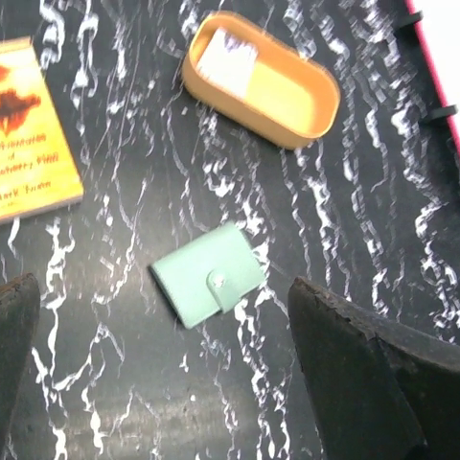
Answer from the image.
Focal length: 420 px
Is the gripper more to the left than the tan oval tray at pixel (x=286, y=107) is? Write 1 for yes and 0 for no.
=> 1
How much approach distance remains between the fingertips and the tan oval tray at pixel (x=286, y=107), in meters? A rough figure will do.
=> 0.38 m.
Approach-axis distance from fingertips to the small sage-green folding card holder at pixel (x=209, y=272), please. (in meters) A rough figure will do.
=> 0.16 m.
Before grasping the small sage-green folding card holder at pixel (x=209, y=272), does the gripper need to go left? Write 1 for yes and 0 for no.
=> 0
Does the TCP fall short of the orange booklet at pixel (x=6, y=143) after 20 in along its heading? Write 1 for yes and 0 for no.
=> 0
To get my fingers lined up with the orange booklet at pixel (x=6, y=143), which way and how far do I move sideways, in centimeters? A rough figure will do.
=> Left: 16 cm.
